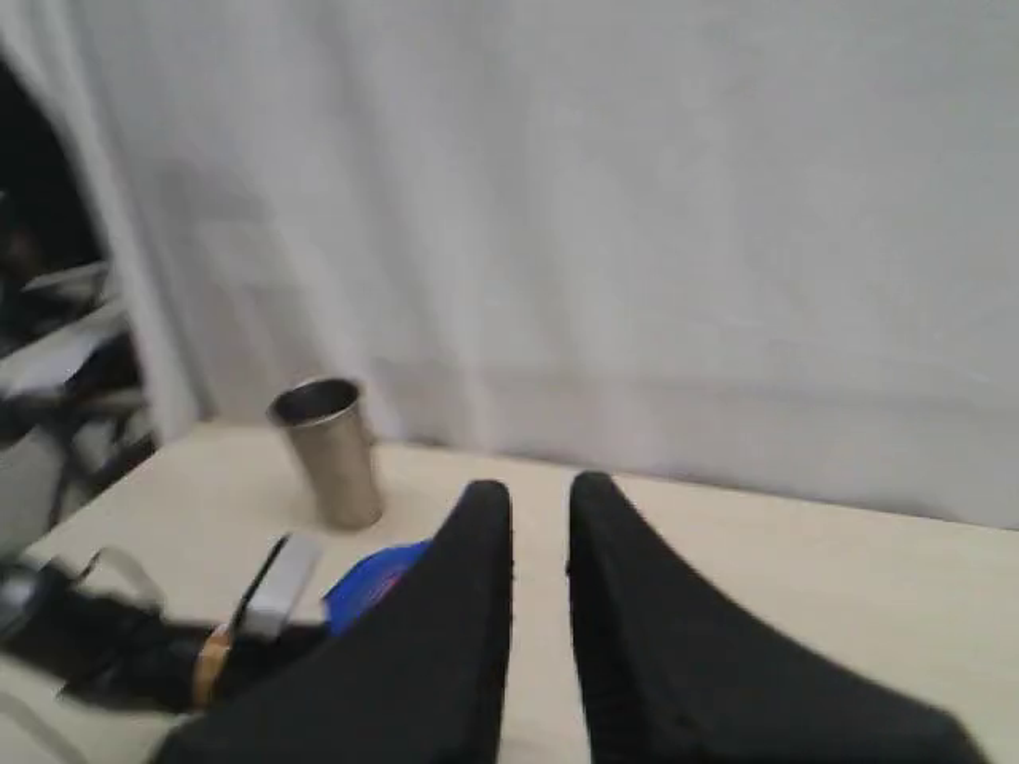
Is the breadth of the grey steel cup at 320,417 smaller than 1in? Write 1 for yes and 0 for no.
0

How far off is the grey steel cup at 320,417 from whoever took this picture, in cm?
Maybe 79.3cm.

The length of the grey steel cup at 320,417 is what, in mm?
Somewhere around 156mm.

